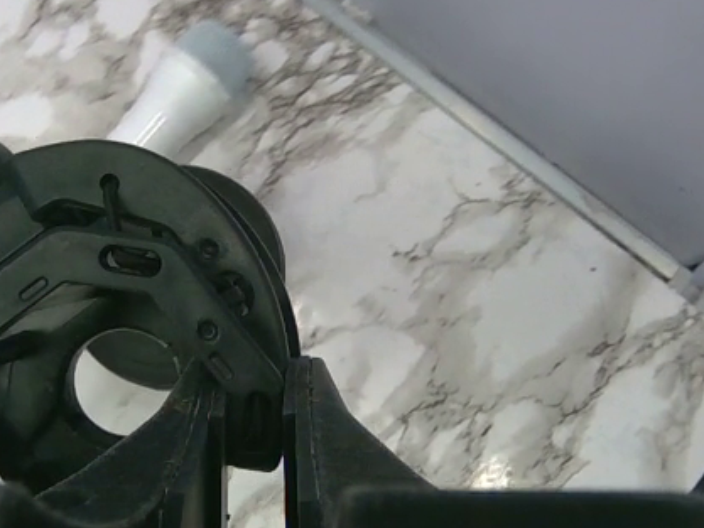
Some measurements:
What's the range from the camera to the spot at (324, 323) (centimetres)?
36.8

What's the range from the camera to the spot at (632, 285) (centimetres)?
38.9

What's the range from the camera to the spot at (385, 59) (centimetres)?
41.7

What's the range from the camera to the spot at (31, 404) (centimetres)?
15.2

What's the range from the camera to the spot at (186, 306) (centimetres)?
12.8

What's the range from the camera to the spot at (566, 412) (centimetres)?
36.7

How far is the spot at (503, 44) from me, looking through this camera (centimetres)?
39.4

